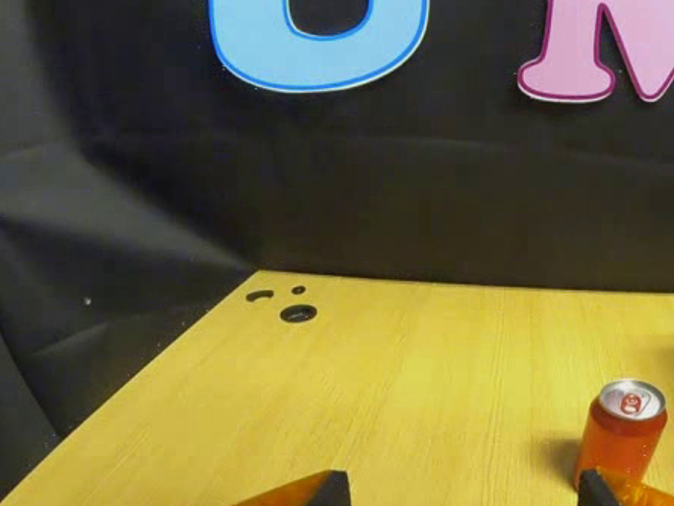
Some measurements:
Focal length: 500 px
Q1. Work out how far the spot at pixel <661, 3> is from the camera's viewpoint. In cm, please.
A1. around 39.0 cm

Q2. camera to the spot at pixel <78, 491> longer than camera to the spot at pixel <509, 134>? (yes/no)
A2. no

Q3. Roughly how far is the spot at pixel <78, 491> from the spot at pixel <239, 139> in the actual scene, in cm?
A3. around 53.6 cm

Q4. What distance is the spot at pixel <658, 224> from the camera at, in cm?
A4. around 54.0 cm

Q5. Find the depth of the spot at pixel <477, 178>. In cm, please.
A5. around 59.4 cm

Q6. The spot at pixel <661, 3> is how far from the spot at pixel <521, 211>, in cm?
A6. around 35.5 cm

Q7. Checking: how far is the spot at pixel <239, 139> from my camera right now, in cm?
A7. around 66.7 cm

